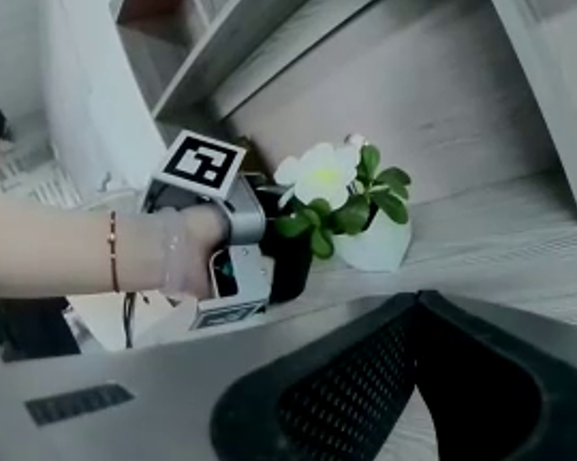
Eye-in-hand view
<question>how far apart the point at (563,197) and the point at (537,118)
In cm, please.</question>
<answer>9.8 cm</answer>
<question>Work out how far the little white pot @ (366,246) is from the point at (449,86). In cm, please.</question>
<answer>20.6 cm</answer>
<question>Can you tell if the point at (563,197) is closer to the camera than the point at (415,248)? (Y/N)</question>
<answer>Y</answer>
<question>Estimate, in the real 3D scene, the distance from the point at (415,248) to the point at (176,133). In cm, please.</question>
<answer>50.6 cm</answer>
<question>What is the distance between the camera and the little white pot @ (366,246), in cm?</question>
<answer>32.1 cm</answer>
